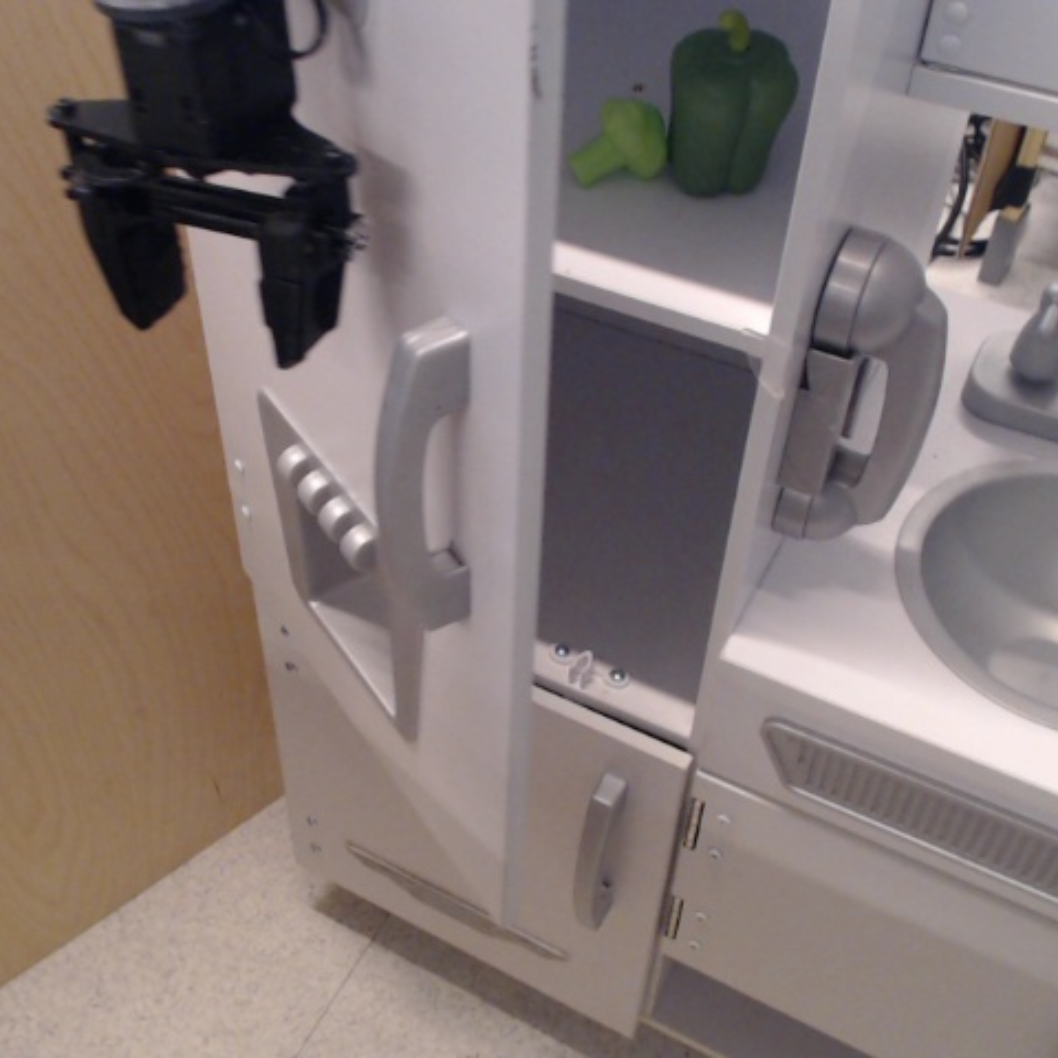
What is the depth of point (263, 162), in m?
0.372
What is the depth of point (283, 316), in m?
0.398
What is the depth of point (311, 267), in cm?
38.7
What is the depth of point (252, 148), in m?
0.378
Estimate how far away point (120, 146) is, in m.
0.389
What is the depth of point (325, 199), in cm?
37.6
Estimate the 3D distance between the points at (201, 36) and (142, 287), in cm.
9.7
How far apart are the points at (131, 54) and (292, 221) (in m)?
0.061
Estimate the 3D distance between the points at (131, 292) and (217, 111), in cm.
7.7
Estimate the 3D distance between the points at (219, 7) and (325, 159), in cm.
4.8
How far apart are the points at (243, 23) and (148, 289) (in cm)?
9.7
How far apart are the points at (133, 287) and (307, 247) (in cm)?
7.3
